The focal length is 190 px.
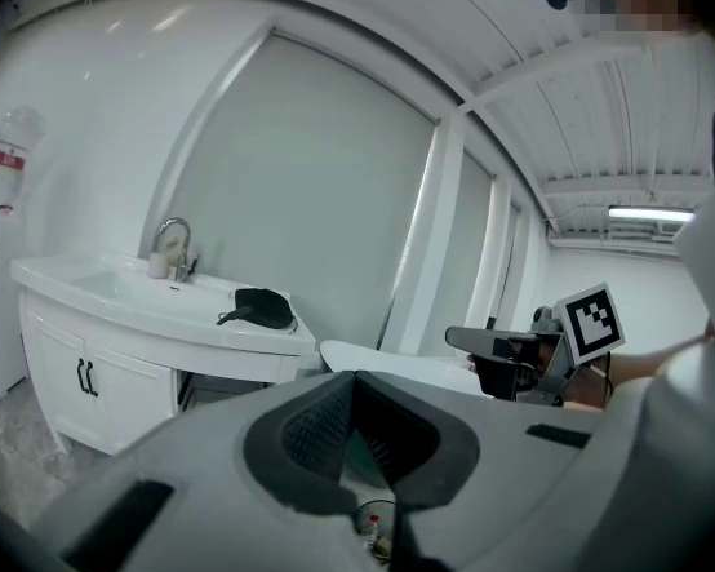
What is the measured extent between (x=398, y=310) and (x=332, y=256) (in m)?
0.64

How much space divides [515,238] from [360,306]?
109.06 inches

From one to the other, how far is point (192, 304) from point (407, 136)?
1.82 metres

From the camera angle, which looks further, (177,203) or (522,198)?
(522,198)

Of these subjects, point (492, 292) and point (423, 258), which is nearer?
point (423, 258)

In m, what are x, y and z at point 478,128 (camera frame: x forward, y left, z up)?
(1.496, -1.277, 1.628)

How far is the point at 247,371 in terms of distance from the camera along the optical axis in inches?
18.35

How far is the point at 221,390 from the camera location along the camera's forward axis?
665 millimetres

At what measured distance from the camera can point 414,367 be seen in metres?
1.25

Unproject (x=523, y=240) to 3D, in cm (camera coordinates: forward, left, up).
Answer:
(237.6, -248.6, 64.8)

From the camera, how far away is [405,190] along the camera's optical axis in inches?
54.45

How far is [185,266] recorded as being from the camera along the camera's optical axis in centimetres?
64.4

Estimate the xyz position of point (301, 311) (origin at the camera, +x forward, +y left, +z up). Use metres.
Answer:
(1.153, 0.340, -0.159)

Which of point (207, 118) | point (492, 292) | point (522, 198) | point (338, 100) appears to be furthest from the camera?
point (522, 198)

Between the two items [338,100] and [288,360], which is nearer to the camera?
[288,360]

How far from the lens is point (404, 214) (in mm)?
1408

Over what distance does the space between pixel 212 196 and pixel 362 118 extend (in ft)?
3.72

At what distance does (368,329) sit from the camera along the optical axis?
4.610 ft

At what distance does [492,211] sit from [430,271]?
57.08 inches

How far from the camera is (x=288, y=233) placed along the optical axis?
104.7 centimetres

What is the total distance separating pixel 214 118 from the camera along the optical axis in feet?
2.37

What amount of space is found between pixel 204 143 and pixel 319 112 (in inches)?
28.86

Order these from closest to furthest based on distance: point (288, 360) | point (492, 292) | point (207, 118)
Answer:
point (288, 360) < point (207, 118) < point (492, 292)
